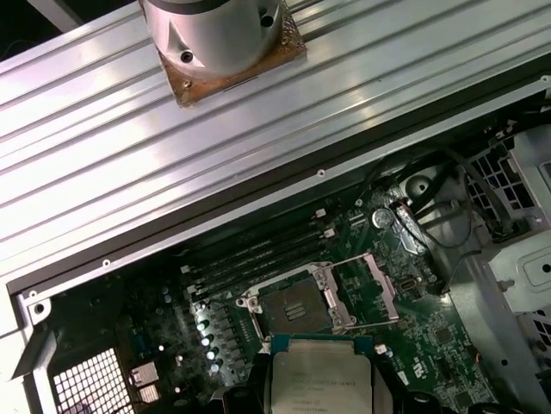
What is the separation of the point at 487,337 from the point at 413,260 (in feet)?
0.34

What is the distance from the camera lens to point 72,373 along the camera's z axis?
0.835 feet

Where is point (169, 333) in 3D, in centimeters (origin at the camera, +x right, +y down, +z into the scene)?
(-10.7, 12.3, 34.2)

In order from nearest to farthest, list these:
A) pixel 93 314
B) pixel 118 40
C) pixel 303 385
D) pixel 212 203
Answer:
pixel 303 385 → pixel 212 203 → pixel 93 314 → pixel 118 40

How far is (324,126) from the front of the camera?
0.38m

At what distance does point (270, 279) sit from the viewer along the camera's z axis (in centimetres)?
33.9

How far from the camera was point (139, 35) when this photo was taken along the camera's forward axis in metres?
0.41

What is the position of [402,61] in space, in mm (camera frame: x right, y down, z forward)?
(141, -166, 379)

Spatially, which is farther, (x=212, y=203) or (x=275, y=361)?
(x=212, y=203)

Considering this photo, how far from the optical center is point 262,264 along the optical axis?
34.1 cm

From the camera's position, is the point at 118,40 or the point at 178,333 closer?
the point at 178,333

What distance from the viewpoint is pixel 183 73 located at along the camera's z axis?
38.4cm

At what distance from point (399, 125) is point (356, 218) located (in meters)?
0.15

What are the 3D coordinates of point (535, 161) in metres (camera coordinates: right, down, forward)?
(0.195, -0.037, 0.254)

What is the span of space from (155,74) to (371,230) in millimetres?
301

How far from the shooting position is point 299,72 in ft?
1.27

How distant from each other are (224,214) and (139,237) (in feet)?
0.17

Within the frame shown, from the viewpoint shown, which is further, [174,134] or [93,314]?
[174,134]

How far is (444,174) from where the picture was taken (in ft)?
1.15

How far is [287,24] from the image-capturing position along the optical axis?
379 millimetres

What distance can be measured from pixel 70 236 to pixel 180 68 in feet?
0.74

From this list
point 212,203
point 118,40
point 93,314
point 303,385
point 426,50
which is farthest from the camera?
point 118,40

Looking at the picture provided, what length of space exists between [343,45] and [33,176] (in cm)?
38.8
